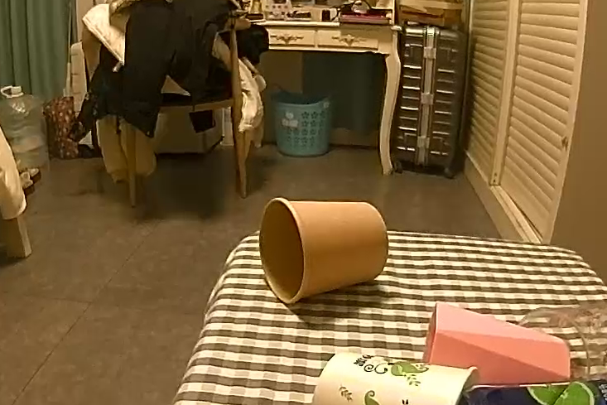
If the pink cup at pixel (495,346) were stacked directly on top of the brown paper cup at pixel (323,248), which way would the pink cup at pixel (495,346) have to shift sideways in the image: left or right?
Left

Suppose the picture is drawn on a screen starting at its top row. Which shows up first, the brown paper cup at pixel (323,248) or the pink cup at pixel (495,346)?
The brown paper cup

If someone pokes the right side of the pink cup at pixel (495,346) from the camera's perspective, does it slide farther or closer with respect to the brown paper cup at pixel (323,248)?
Closer

